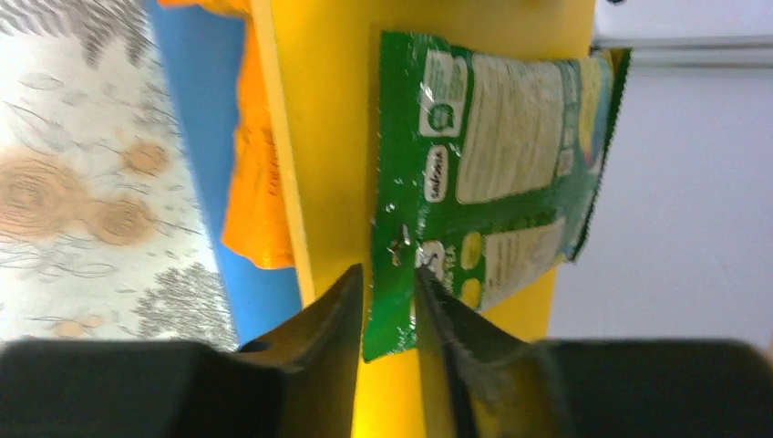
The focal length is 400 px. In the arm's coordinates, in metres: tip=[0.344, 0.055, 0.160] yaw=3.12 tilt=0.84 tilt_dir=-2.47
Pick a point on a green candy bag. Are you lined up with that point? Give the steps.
Green candy bag: at (498, 123)
Where the gripper would land if lowered straight down: (374, 264)
Error right in the image: about 0.057 m
Error up in the image: about 0.050 m
Image right, in the arm's axes = (cos(yaw), sin(yaw)) = (cos(3.12), sin(3.12)) = (-1.000, 0.022)
Image up, in the arm's axes = (-sin(yaw), cos(yaw)) = (-0.022, -1.000)
Move = error right * image right + error up * image up = 0.057 * (-1.000, 0.022) + 0.050 * (-0.022, -1.000) = (-0.058, -0.049) m
Target = tip + move = (0.344, 0.055) + (-0.058, -0.049) = (0.286, 0.006) m
Length of the move = sqrt((-0.058)^2 + (-0.049)^2) = 0.076 m
Lined up (within 0.02 m)? 0.076 >= 0.02, so no
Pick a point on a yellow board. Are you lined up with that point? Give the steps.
Yellow board: at (317, 34)
Where the gripper would land if lowered straight down: (374, 264)
Error right in the image: about -0.016 m
Error up in the image: about 0.082 m
Image right, in the arm's axes = (cos(yaw), sin(yaw)) = (cos(3.12), sin(3.12)) = (-1.000, 0.022)
Image up, in the arm's axes = (-sin(yaw), cos(yaw)) = (-0.022, -1.000)
Move = error right * image right + error up * image up = -0.016 * (-1.000, 0.022) + 0.082 * (-0.022, -1.000) = (0.014, -0.082) m
Target = tip + move = (0.344, 0.055) + (0.014, -0.082) = (0.358, -0.027) m
Length of the move = sqrt(0.014^2 + (-0.082)^2) = 0.083 m
Lined up (within 0.02 m)? 0.083 >= 0.02, so no
